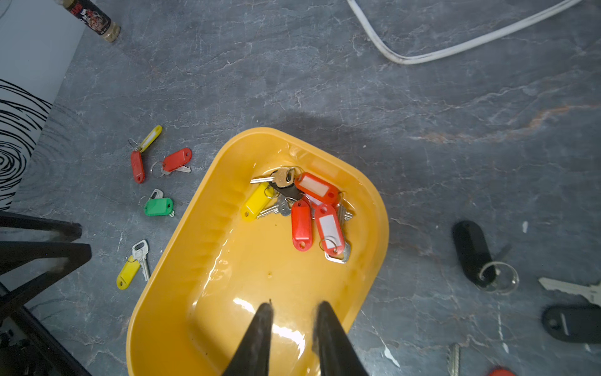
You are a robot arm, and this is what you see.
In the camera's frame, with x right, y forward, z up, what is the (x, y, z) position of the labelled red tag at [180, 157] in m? (-0.161, 0.298, 0.039)
